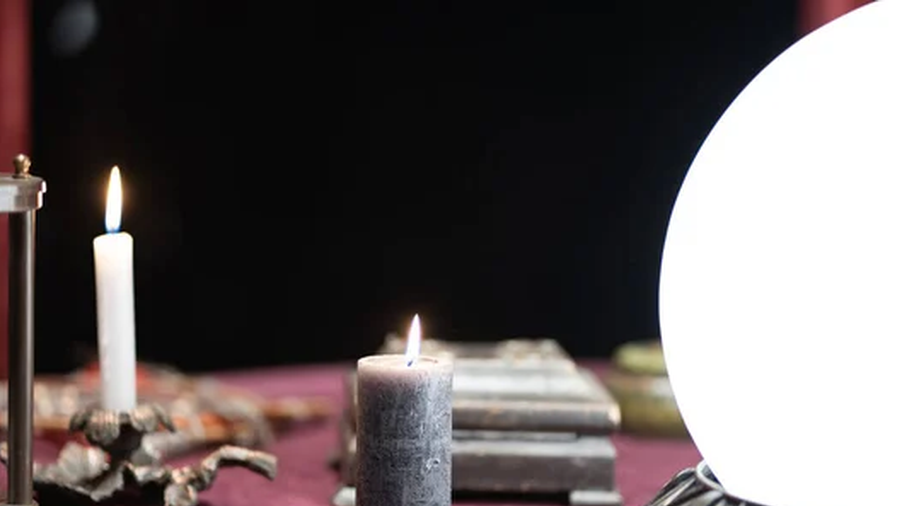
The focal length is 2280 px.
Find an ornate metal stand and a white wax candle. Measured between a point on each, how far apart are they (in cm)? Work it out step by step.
Ornate metal stand: at (133, 464), depth ≈ 118.6 cm
White wax candle: at (115, 305), depth ≈ 114.9 cm
Difference in the image plane ≈ 8.2 cm
Depth difference = 118.6 - 114.9 = 3.7 cm
Straight-line distance = sqrt(difference in the image plane^2 + depth difference^2) = sqrt(8.2^2 + 3.7^2) = 9.0 cm
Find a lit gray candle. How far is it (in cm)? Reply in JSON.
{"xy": [403, 455], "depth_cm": 105.7}
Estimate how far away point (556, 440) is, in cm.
121.7
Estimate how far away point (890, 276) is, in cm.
91.4
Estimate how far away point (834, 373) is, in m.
0.924
